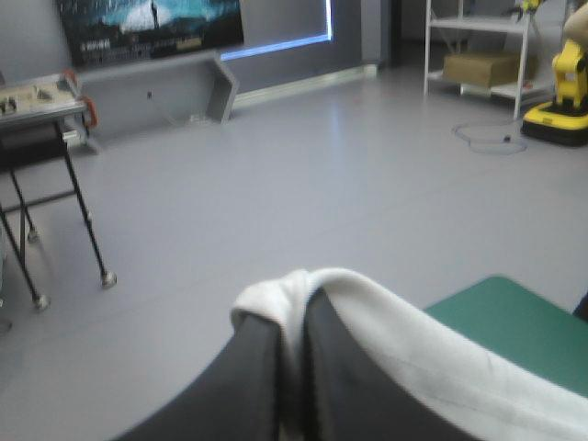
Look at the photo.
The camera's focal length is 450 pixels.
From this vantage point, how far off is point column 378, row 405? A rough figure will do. 7 cm
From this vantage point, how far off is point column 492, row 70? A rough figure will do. 378 cm
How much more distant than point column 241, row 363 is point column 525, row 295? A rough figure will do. 89 cm
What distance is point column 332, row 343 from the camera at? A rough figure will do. 9 cm
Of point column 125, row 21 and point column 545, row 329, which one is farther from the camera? Point column 125, row 21
